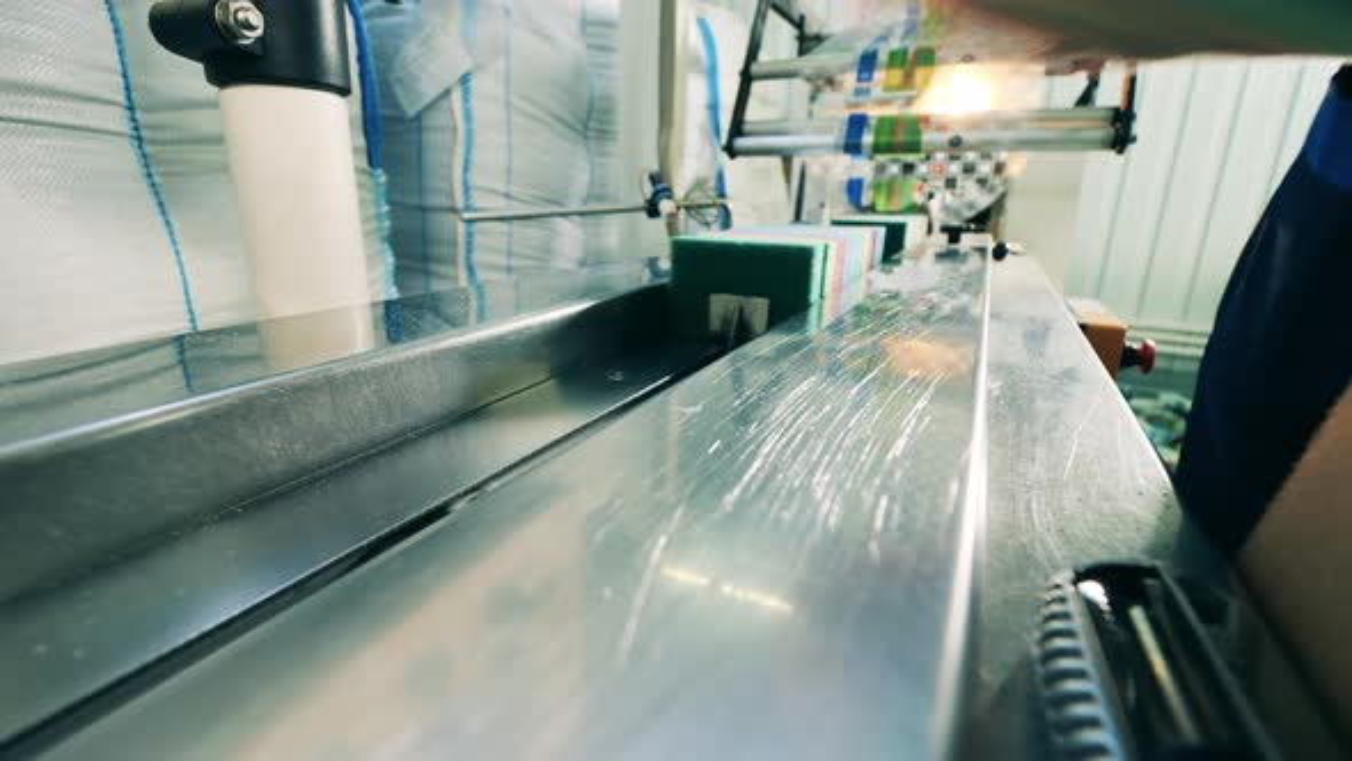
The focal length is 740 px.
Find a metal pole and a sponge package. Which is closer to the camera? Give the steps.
Metal pole: at (942, 140), depth ≈ 83.0 cm
Sponge package: at (771, 276), depth ≈ 45.7 cm
Compare the depths: 45.7 < 83.0
Closer to the camera: sponge package
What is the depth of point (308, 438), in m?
0.29
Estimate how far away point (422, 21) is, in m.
0.71
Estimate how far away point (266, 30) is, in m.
0.36
